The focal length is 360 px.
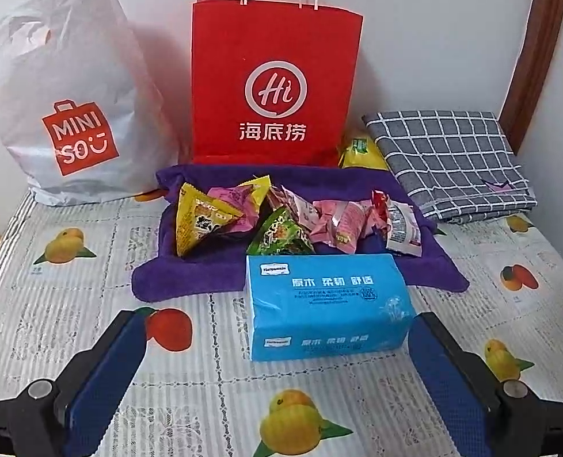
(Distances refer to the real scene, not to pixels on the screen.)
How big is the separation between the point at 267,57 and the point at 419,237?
30.8 centimetres

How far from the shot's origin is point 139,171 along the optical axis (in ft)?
1.512

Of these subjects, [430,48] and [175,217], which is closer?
[175,217]

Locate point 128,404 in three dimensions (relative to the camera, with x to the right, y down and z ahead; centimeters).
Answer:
(-13.4, 15.6, 26.4)

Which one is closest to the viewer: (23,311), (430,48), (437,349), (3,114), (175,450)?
(437,349)

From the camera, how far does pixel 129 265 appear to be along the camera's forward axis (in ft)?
1.277

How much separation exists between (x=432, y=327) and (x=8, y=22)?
467 mm

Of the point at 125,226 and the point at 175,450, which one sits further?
the point at 125,226

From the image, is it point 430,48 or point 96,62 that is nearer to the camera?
point 96,62

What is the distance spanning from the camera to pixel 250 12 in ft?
1.251

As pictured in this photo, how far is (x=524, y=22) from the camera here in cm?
54.1

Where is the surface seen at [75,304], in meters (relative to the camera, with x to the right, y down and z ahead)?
(-0.224, 0.084, 0.335)

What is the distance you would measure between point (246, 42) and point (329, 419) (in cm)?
43.3

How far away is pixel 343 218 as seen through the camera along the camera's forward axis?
41.6 cm

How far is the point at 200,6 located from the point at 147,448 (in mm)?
470

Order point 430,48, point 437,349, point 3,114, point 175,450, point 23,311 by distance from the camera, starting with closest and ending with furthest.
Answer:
1. point 437,349
2. point 175,450
3. point 23,311
4. point 3,114
5. point 430,48

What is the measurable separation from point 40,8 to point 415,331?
423mm

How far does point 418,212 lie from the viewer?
0.475 metres

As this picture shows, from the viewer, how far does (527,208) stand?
59.4 cm

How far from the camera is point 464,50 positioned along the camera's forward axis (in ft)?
1.886

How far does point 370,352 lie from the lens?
336 mm

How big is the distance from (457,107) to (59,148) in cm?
74.1

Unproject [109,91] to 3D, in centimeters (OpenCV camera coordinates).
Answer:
(-20.6, -16.3, 36.5)
